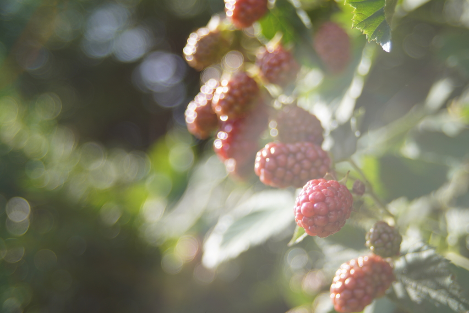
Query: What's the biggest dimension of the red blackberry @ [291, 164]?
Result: 0.023 m end to end.
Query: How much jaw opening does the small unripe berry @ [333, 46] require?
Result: About 0.012 m across.
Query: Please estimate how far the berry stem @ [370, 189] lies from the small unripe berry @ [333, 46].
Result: 0.051 m
